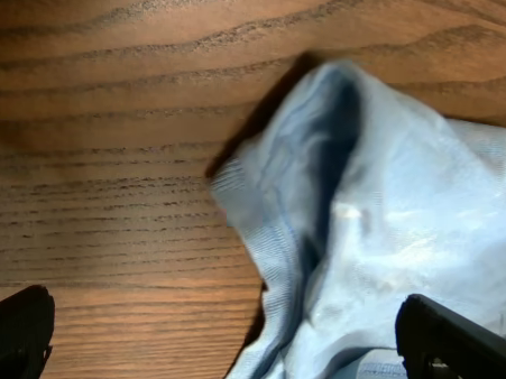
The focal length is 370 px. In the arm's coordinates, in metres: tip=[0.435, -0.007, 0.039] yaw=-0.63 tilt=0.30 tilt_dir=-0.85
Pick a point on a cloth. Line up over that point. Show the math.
Cloth: at (387, 201)
Going straight down, the gripper lands at: (188, 207)
Offset right in the image ≈ 0.076 m
Offset up in the image ≈ -0.001 m
Image right, in the arm's axes = (cos(yaw), sin(yaw)) = (cos(-0.63), sin(-0.63)) = (0.808, -0.589)
Image up, in the arm's axes = (-sin(yaw), cos(yaw)) = (0.589, 0.808)
Move = offset right × image right + offset up × image up = 0.076 × (0.808, -0.589) + (-0.001) × (0.589, 0.808) = (0.061, -0.046) m
New position = tip + move = (0.435, -0.007) + (0.061, -0.046) = (0.496, -0.053) m
Distance to move = √(0.061² + (-0.046)²) = 0.076 m
Lined up already (within 0.02 m)? 0.076 ≥ 0.02, so no
